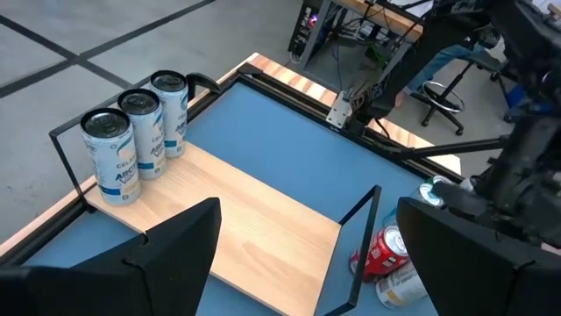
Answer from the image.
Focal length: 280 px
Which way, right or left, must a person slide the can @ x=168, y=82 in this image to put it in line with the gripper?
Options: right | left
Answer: right
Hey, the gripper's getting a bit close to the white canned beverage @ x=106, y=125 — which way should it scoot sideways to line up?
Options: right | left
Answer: left
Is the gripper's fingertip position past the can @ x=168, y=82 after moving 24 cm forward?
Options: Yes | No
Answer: No
